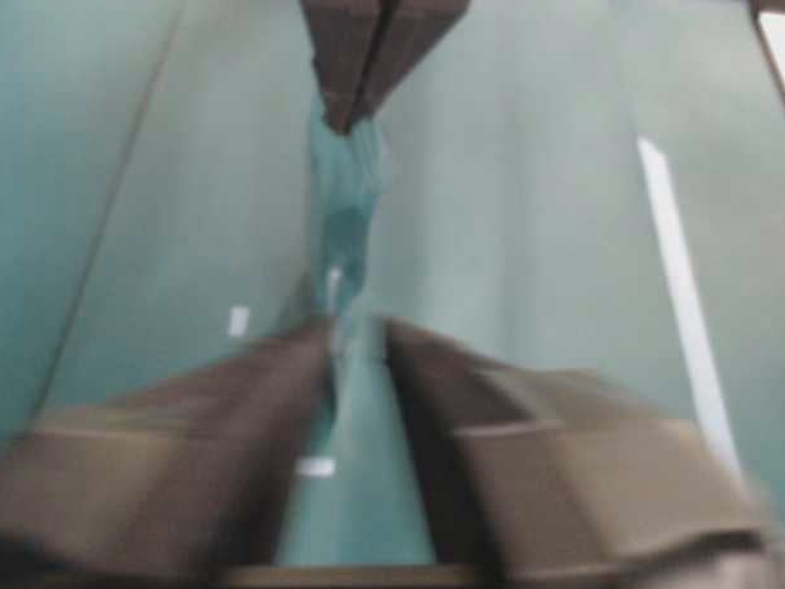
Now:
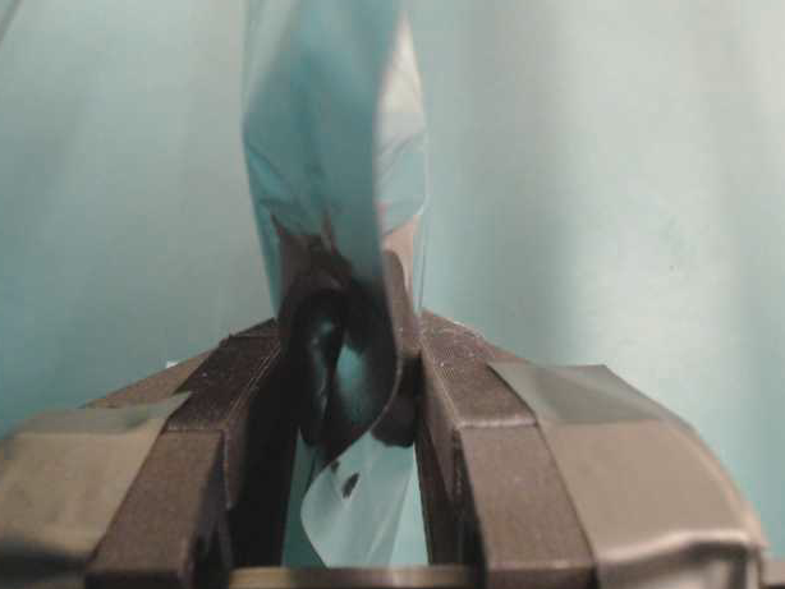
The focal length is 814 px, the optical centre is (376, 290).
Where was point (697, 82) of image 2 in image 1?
[497, 218]
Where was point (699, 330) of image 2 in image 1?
[480, 324]
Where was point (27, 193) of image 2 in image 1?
[186, 251]
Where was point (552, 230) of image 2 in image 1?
[420, 280]
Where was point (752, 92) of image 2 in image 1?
[523, 224]
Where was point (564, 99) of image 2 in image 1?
[432, 222]
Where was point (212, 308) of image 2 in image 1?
[269, 303]
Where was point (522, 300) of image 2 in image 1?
[403, 308]
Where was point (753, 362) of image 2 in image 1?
[502, 338]
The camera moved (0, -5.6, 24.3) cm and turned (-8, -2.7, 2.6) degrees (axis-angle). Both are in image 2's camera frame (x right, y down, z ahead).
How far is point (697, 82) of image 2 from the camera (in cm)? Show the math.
Match in image 1: (497, 218)
Lens distortion: small
Corrected for the turn = (497, 218) rotated by (8, 2.7, -2.6) degrees = (534, 94)
Parallax in x = 534 − 697 = -163 px
Pixels from centre = 534 − 376 = 158 px
Depth = (focal length × move right − pixels from centre × move ahead) / parallax = (814 × 0 − 158 × 24.3) / (-163) = (0 − 3839.4) / (-163) = -3839.4 / (-163) = 23.6 cm
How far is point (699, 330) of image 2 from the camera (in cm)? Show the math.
Match in image 1: (480, 324)
Lens distortion: small
Corrected for the turn = (480, 324) rotated by (8, 2.7, -2.6) degrees = (519, 204)
Parallax in x = 519 − 699 = -180 px
Pixels from centre = 519 − 376 = 143 px
Depth = (focal length × move right − pixels from centre × move ahead) / parallax = (814 × 0 − 143 × 24.3) / (-180) = (0 − 3474.9) / (-180) = -3474.9 / (-180) = 19.3 cm
